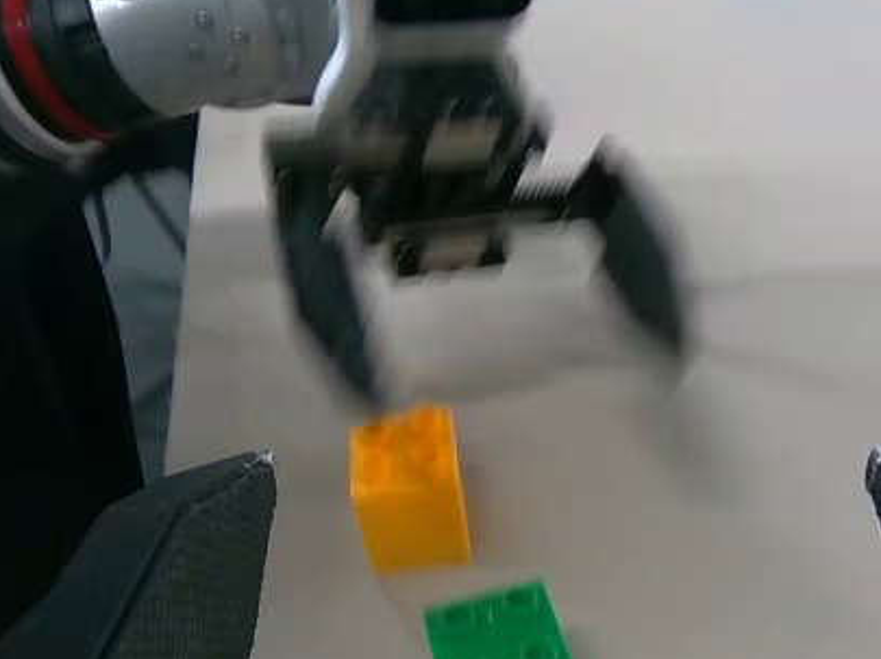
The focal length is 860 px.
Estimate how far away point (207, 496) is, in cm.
8.3
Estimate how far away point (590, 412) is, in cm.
29.8
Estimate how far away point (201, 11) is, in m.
0.274
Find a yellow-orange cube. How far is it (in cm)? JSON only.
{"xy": [403, 457], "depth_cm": 24.2}
